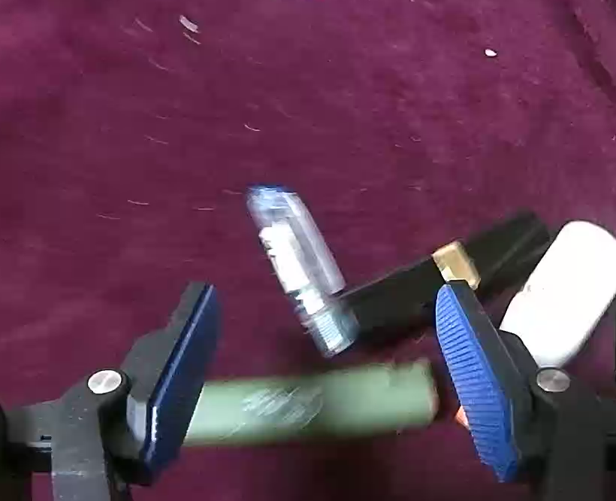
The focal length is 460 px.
(1) Guess how far the spot at pixel x=467, y=459 is from the lens. No need to be exact.
Solution: 13 cm
(2) Order the spot at pixel x=288, y=353 and the spot at pixel x=436, y=482 by distance to the camera: which is closest?
Solution: the spot at pixel x=436, y=482
(3) What's the 3D distance the spot at pixel x=467, y=459 to the spot at pixel x=390, y=323? No need to be exact.
Solution: 5 cm
(4) What's the range from the camera to the spot at pixel x=302, y=444? No need to be exact.
Solution: 14 cm
